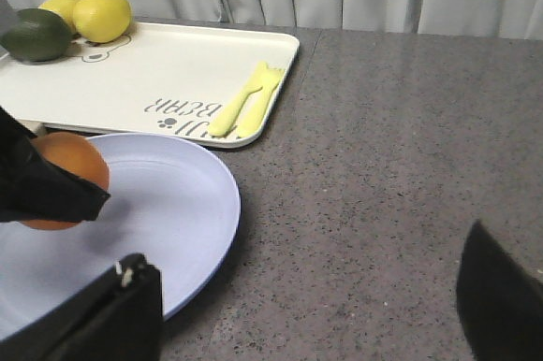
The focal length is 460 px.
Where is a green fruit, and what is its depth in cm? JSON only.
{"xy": [36, 36], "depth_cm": 58.6}
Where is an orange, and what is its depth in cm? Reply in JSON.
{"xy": [82, 156], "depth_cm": 34.3}
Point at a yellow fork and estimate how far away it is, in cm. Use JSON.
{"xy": [244, 97], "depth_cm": 53.6}
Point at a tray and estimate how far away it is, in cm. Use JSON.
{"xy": [141, 73], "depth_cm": 59.4}
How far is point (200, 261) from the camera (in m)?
0.347
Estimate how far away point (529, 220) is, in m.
0.388
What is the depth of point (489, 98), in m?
0.541
